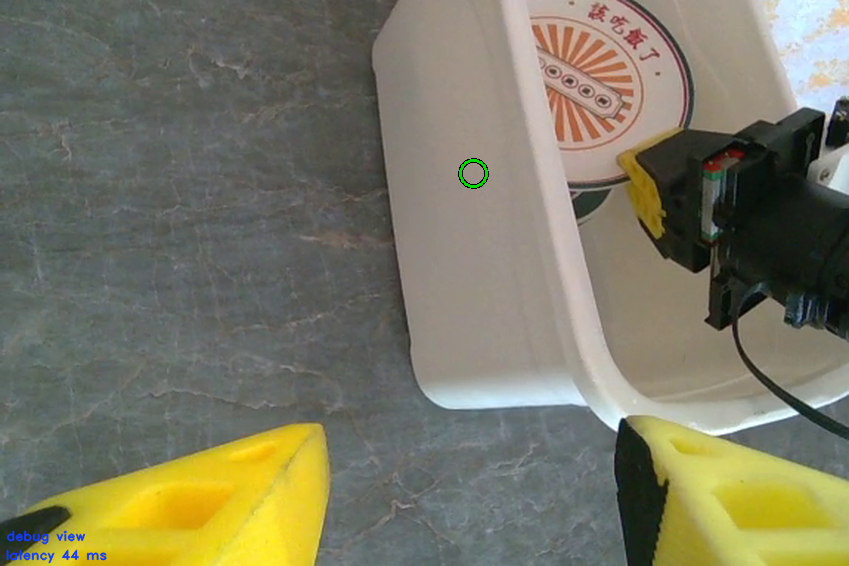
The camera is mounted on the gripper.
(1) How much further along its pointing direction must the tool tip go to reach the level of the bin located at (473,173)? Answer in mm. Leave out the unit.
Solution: 212
